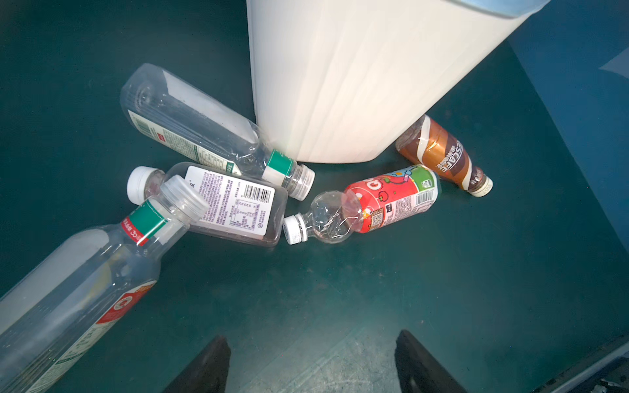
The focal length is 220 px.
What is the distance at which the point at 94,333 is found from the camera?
0.17 meters

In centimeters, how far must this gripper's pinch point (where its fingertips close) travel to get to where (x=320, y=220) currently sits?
16.1

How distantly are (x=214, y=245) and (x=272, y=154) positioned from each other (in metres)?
0.12

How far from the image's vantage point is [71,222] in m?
0.23

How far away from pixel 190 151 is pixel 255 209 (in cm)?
9.3

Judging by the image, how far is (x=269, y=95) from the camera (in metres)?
0.21

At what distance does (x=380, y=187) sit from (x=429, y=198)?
0.07 meters

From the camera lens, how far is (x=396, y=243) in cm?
31.3

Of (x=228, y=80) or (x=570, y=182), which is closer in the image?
(x=228, y=80)

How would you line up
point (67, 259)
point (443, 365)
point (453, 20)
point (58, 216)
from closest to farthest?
1. point (453, 20)
2. point (67, 259)
3. point (58, 216)
4. point (443, 365)

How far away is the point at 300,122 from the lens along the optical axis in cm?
22.6

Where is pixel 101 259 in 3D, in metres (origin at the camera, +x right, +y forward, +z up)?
(-0.155, 0.163, -0.030)

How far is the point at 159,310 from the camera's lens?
22.6cm

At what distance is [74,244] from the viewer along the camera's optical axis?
16.3 centimetres

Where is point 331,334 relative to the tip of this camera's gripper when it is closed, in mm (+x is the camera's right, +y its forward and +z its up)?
(26, 165, -80)

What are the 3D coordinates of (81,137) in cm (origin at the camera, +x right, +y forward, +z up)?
(-26.4, 25.3, 8.6)

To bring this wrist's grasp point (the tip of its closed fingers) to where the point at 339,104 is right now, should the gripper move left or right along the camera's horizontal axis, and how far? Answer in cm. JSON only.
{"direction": "right", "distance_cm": 2.8}

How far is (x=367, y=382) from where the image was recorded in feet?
0.83

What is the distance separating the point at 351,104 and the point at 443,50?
3.00 inches

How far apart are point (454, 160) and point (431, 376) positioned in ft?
1.05

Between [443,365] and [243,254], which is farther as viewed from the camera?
[443,365]

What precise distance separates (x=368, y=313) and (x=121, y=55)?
0.45m

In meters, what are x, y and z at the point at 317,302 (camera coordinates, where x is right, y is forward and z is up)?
(0.010, 0.265, -0.098)

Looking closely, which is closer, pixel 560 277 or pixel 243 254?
pixel 243 254

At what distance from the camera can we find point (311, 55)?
158mm

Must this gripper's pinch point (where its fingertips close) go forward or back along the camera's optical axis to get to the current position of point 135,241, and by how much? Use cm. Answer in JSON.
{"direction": "forward", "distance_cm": 7.9}

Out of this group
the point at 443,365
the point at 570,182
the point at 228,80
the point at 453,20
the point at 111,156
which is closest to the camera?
the point at 453,20
